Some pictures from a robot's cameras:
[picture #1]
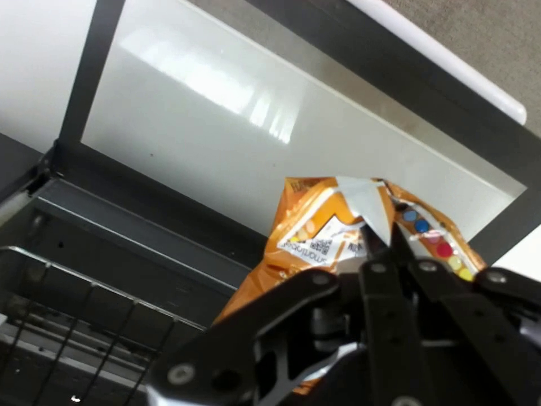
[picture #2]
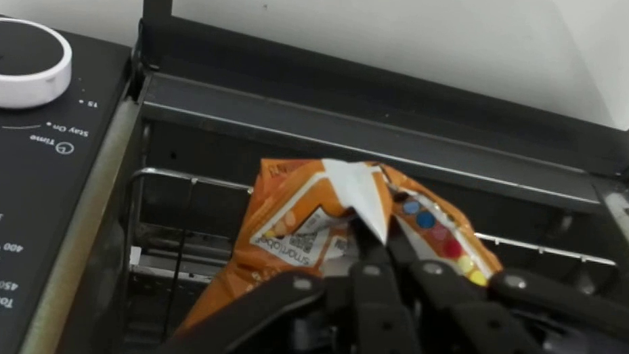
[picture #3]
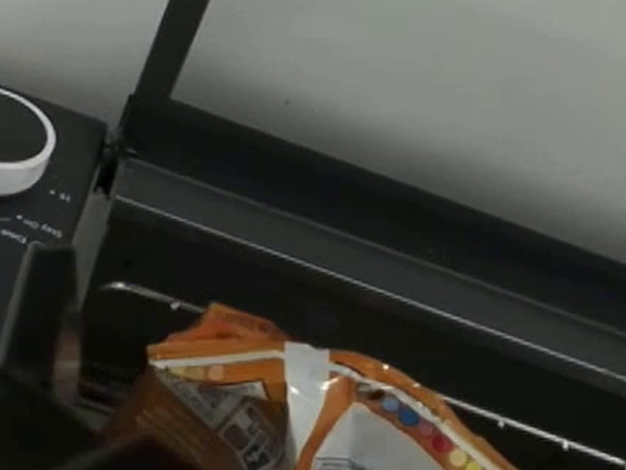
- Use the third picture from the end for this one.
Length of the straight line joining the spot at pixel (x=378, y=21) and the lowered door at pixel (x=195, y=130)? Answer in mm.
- 120 mm.
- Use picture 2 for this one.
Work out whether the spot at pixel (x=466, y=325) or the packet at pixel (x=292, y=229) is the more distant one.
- The packet at pixel (x=292, y=229).
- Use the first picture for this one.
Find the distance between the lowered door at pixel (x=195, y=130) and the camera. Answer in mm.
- 252 mm.
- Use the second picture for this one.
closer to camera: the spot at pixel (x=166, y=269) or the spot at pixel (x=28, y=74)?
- The spot at pixel (x=28, y=74).
